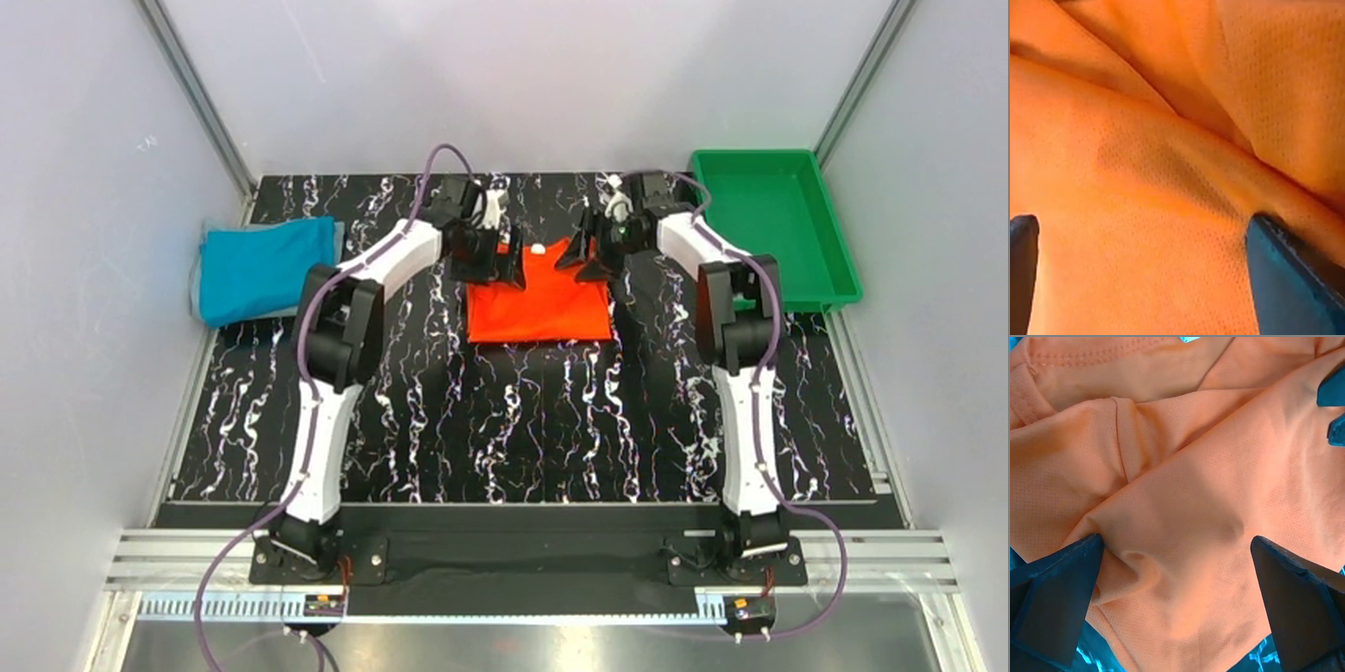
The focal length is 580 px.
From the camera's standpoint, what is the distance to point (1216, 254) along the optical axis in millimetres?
161

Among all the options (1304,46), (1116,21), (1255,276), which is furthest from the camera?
(1116,21)

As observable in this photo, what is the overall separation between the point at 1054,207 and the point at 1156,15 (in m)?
0.074

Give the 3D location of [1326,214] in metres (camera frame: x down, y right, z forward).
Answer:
(0.010, 0.033, 0.131)

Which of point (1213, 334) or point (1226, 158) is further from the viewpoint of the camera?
point (1213, 334)

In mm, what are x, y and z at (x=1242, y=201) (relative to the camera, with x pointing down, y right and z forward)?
(9, 16, 145)

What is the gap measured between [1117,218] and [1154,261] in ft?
0.056

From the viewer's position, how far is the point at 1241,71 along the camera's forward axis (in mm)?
127

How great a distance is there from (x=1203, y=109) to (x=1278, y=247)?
0.051 m

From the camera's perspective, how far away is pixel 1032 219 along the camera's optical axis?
144mm

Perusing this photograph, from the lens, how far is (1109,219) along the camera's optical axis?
0.584 ft

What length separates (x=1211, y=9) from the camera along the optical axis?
13.8 centimetres

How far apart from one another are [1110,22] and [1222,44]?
4.6 centimetres

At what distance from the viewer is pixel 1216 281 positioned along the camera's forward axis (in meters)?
0.164

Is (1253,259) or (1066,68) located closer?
(1253,259)

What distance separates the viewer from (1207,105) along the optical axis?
0.517ft

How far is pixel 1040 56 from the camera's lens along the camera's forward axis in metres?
0.187

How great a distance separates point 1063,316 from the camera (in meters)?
0.209

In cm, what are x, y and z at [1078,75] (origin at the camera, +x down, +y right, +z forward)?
(-2.9, -3.2, 18.0)

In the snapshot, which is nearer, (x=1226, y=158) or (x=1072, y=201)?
(x=1226, y=158)

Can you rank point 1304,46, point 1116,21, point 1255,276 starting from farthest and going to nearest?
1. point 1116,21
2. point 1255,276
3. point 1304,46

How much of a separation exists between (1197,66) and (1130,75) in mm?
23

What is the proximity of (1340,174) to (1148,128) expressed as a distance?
0.056m
